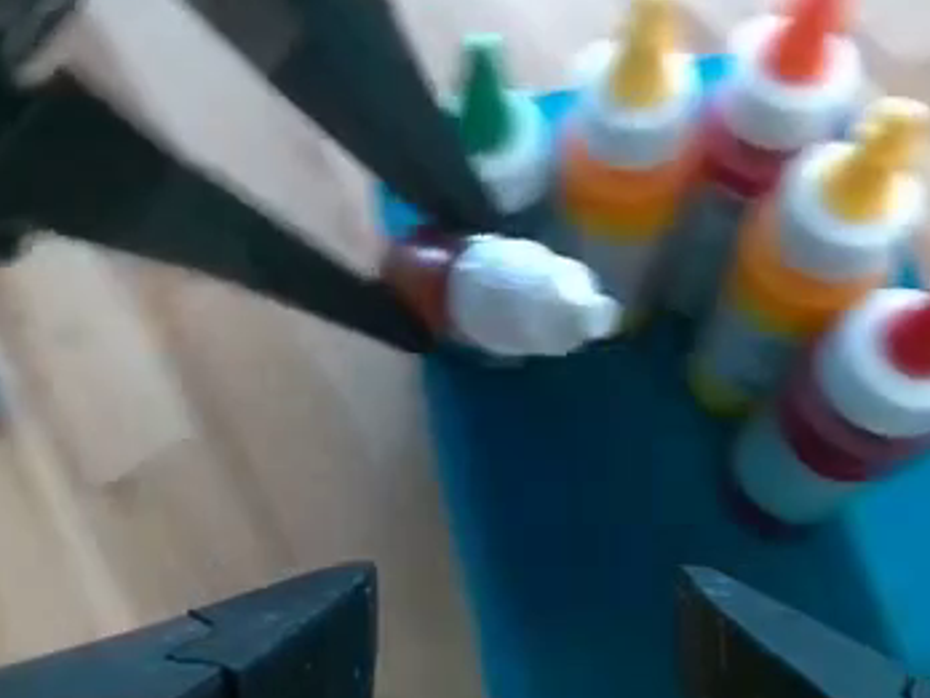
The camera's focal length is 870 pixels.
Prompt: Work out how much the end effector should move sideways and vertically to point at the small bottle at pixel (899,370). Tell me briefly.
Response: 7.9 cm right and 1.0 cm up in the gripper frame.

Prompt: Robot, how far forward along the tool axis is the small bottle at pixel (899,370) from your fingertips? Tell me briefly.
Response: Around 7.4 cm forward.

